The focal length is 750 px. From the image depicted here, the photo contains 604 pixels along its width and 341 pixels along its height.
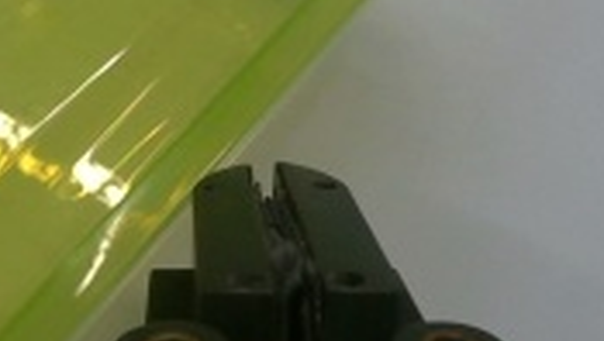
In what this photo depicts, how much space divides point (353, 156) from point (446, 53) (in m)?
0.036

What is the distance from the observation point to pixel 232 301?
7.7 cm

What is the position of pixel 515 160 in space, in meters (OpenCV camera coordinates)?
(0.046, -0.002, 0.173)

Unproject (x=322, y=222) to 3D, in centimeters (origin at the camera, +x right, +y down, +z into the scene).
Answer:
(0.2, 0.6, 9.2)

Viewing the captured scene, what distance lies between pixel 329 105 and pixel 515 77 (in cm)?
4.4

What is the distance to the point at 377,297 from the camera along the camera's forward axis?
0.256 feet

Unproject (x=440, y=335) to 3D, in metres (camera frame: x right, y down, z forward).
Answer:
(0.013, 0.016, 0.076)

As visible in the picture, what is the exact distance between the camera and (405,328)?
0.251 feet

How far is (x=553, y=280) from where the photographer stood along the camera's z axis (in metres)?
0.161

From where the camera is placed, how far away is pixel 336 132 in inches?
6.84

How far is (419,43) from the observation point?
18.5cm

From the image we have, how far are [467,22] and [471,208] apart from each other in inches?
1.93

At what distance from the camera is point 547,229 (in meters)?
0.166

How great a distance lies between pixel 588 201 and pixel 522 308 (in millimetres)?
29

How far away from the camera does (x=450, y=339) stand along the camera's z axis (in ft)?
0.250

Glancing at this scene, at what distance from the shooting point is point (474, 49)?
18.5 centimetres
